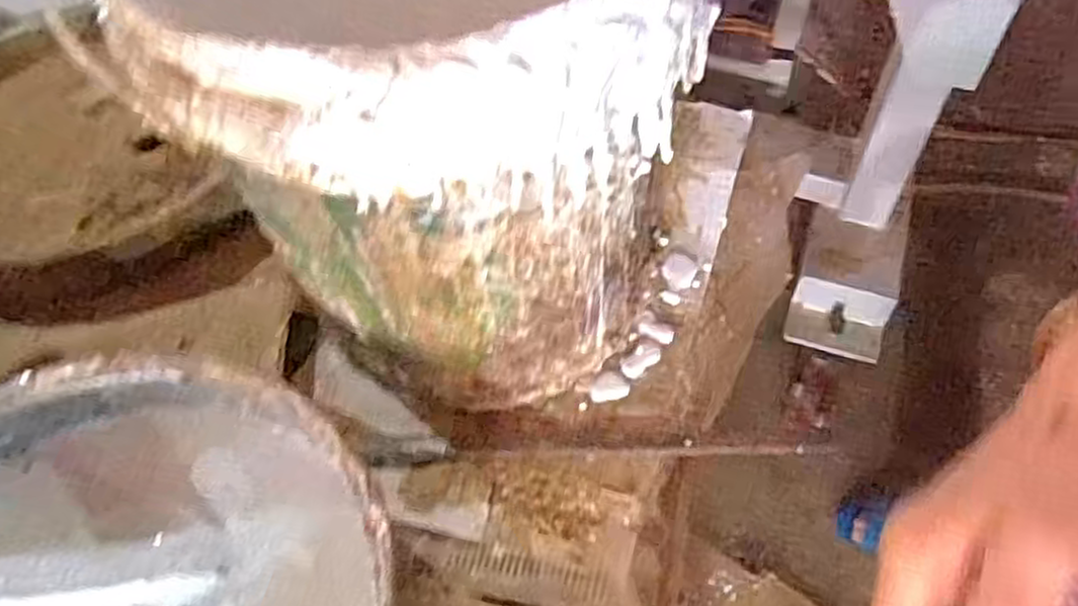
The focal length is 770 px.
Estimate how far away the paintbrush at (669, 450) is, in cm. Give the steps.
Edge pixels: (364, 453), (835, 453)
Real span across the line of sight ≈ 29.4 cm
Span in the image = 835 − 364 = 471 px
Depth = focal length × real span ÷ span in the image = 770 × 29.4 ÷ 471 = 48.1 cm
